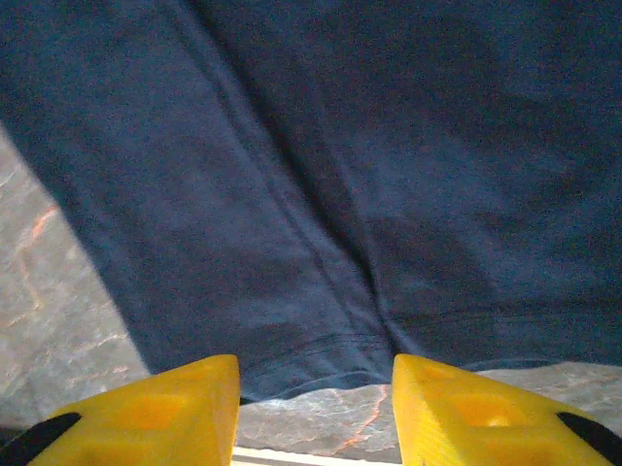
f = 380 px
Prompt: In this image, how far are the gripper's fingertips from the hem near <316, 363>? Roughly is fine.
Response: 0.11 m

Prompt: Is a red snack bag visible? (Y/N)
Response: N

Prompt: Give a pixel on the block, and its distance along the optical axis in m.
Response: not found

